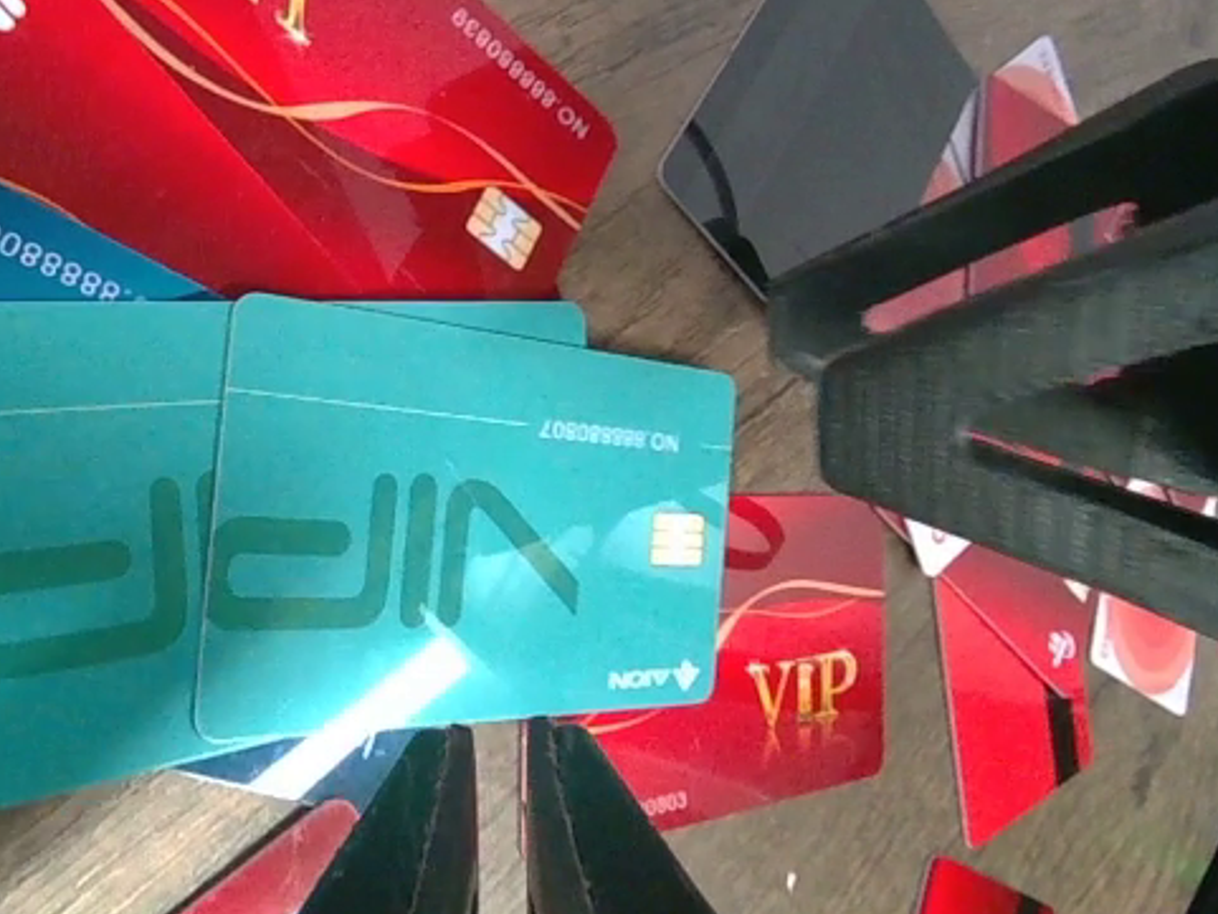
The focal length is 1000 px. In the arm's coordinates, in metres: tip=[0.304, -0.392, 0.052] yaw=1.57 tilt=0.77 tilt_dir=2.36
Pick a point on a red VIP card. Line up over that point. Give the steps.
Red VIP card: pixel (431, 150)
Going straight down, the gripper lands at: (336, 717)
Offset right in the image ≈ 0.013 m
Offset up in the image ≈ 0.076 m
Image right, in the arm's axes = (cos(yaw), sin(yaw)) = (cos(1.57), sin(1.57)) = (0.001, 1.000)
Image up, in the arm's axes = (-sin(yaw), cos(yaw)) = (-1.000, 0.001)
Move = offset right × image right + offset up × image up = 0.013 × (0.001, 1.000) + 0.076 × (-1.000, 0.001) = (-0.076, 0.013) m
Target = tip + move = (0.304, -0.392) + (-0.076, 0.013) = (0.228, -0.379) m
Length of the move = √((-0.076)² + 0.013²) = 0.077 m
Lined up before the move (within 0.02 m)? 0.077 ≥ 0.02, so no
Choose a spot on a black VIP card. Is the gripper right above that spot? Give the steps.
Black VIP card: pixel (816, 137)
Going straight down, the gripper lands at: (336, 717)
Offset right in the image ≈ 0.097 m
Offset up in the image ≈ 0.095 m
Image right, in the arm's axes = (cos(yaw), sin(yaw)) = (cos(1.57), sin(1.57)) = (0.001, 1.000)
Image up, in the arm's axes = (-sin(yaw), cos(yaw)) = (-1.000, 0.001)
Move = offset right × image right + offset up × image up = 0.097 × (0.001, 1.000) + 0.095 × (-1.000, 0.001) = (-0.095, 0.097) m
Target = tip + move = (0.304, -0.392) + (-0.095, 0.097) = (0.209, -0.295) m
Length of the move = √((-0.095)² + 0.097²) = 0.136 m
Lined up (within 0.02 m)? 0.136 ≥ 0.02, so no
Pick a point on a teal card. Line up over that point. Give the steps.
Teal card: pixel (467, 530)
Going straight down, the gripper lands at: (336, 717)
Offset right in the image ≈ 0.019 m
Offset up in the image ≈ 0.023 m
Image right, in the arm's axes = (cos(yaw), sin(yaw)) = (cos(1.57), sin(1.57)) = (0.001, 1.000)
Image up, in the arm's axes = (-sin(yaw), cos(yaw)) = (-1.000, 0.001)
Move = offset right × image right + offset up × image up = 0.019 × (0.001, 1.000) + 0.023 × (-1.000, 0.001) = (-0.023, 0.019) m
Target = tip + move = (0.304, -0.392) + (-0.023, 0.019) = (0.281, -0.373) m
Length of the move = √((-0.023)² + 0.019²) = 0.030 m
Lined up before the move (within 0.02 m)? 0.030 ≥ 0.02, so no
